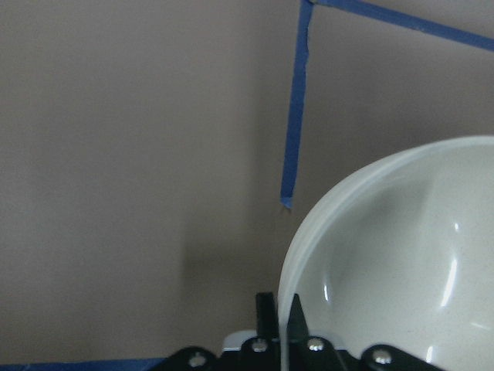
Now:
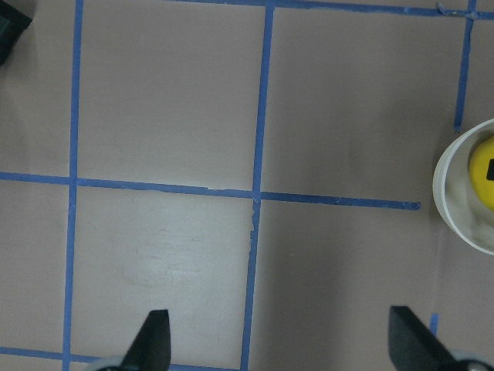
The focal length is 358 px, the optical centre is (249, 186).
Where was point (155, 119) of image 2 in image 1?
out of view
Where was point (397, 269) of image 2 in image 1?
out of view
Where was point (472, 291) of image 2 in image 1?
out of view
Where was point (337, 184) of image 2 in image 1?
[26, 330]
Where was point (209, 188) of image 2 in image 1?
out of view
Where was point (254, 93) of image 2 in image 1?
out of view
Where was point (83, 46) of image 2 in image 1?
out of view
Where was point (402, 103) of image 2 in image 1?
[180, 147]
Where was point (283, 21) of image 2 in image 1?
out of view
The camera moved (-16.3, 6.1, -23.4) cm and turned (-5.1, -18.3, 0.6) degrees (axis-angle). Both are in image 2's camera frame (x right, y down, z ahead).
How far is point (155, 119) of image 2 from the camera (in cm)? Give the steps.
Same point in image 1: out of view, so can't triangulate
Depth by eye ≈ 45.7 cm
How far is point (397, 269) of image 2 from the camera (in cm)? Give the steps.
Same point in image 1: out of view, so can't triangulate
Depth by eye ≈ 45.9 cm
